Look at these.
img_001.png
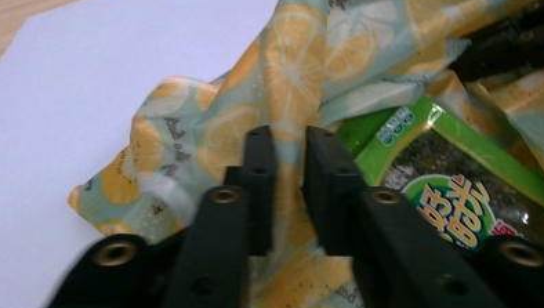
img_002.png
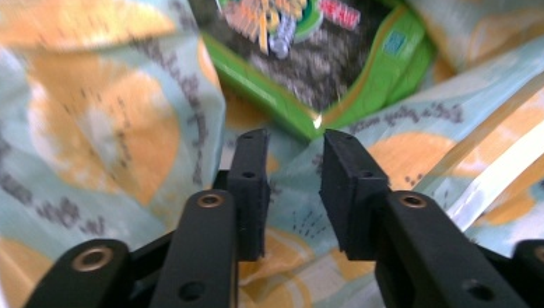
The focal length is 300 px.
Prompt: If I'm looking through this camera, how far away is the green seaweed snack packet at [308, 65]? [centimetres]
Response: 13.0 centimetres

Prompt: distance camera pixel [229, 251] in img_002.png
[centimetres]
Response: 5.7 centimetres

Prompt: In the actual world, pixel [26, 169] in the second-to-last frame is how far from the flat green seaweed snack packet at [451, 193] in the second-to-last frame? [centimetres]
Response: 25.1 centimetres

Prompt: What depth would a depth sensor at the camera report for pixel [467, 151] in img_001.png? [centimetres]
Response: 16.6 centimetres

